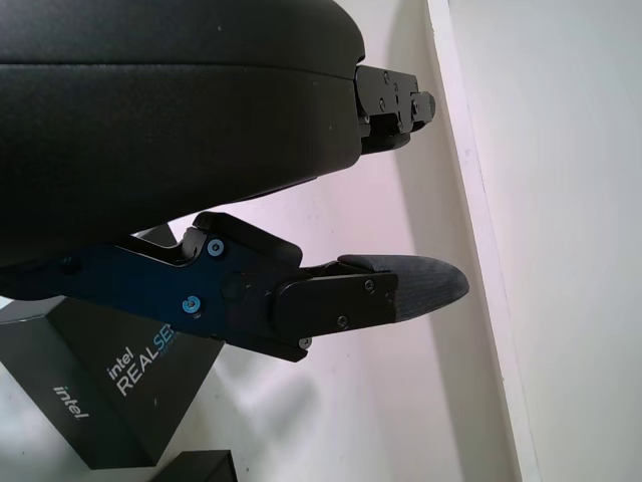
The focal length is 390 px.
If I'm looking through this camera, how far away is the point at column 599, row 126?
Looks like 0.450 meters.

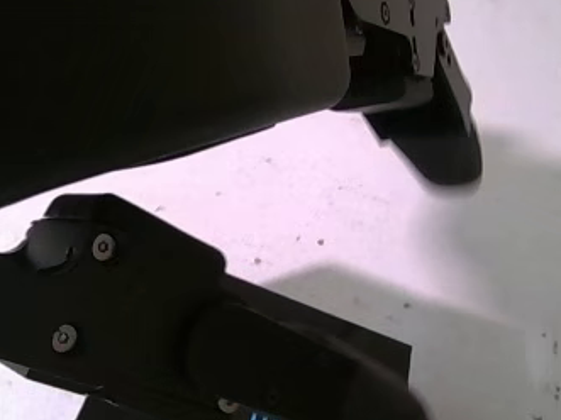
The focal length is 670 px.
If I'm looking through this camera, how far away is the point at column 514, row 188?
Looks like 0.381 meters.

